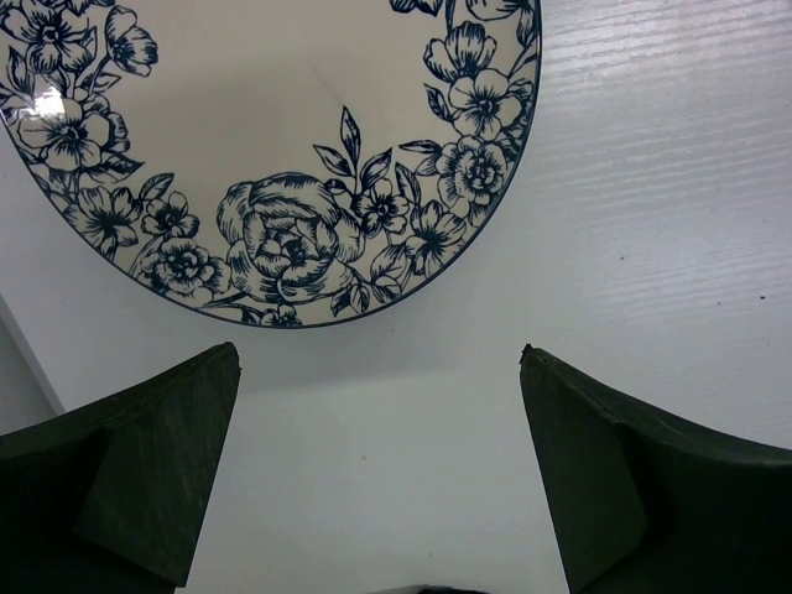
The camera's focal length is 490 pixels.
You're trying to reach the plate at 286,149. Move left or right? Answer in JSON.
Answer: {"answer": "left"}
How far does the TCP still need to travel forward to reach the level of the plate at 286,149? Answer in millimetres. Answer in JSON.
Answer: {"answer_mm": 106}
